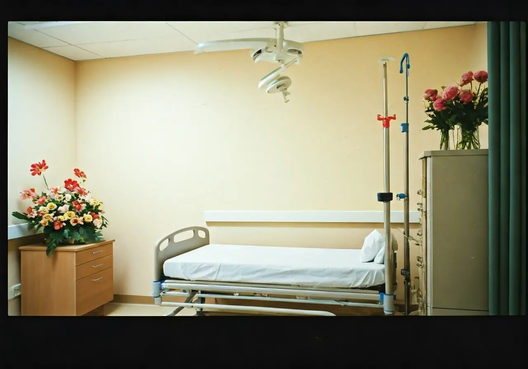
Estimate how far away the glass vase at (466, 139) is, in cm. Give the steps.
Edge pixels: (456, 144), (480, 144)
Physical span ≈ 14.7 cm
Span in the image = 480 - 456 = 24 px
Focal length ≈ 370 px
Distance = focal length · physical span / span in the image = 370 · 14.7 / 24 = 226.6 cm
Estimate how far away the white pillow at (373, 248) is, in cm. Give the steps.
Edge pixels: (381, 233), (360, 261)
Physical span ≈ 23.9 cm
Span in the image = √((381 - 360)² + (261 - 233)²) = 35 px
Distance = focal length · physical span / span in the image = 370 · 23.9 / 35 = 252.7 cm
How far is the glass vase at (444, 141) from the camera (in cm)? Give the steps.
Edge pixels: (444, 130), (444, 149)
Physical span ≈ 12.3 cm
Span in the image = 149 - 130 = 19 px
Distance = focal length · physical span / span in the image = 370 · 12.3 / 19 = 239.5 cm
